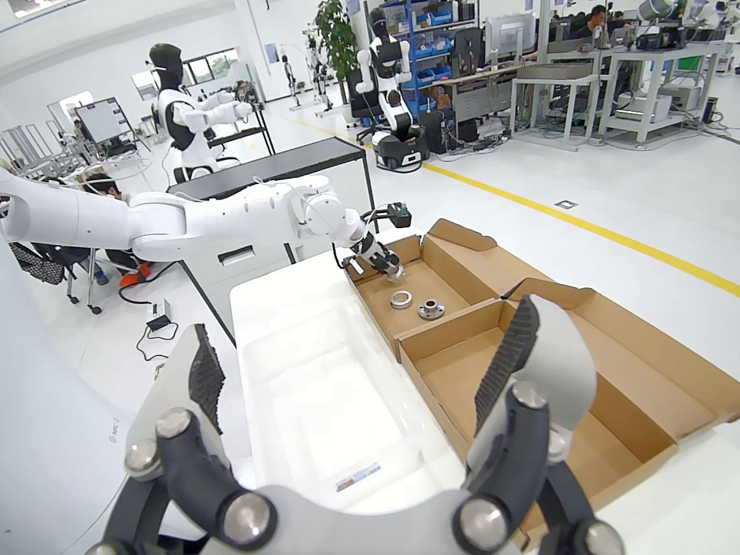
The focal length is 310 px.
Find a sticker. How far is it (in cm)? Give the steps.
Location: (365, 473)
Edge pixels: (336, 488), (379, 464)
Size in pixels = sqrt((379 - 336)^2 + (488 - 464)^2) = 49 px
Real size: about 6.8 cm
Depth = focal length * real size / size in pixels = 310 * 6.8 / 49 = 43.0 cm
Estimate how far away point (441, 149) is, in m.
3.77
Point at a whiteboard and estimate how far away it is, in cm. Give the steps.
Location: (105, 120)
Edge pixels: (96, 101), (110, 138)
Size in pixels = sqrt((110 - 96)^2 + (138 - 101)^2) = 40 px
Real size: about 52.4 cm
Depth = focal length * real size / size in pixels = 310 * 52.4 / 40 = 406.1 cm
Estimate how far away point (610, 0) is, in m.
3.61
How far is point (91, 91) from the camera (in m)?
4.83
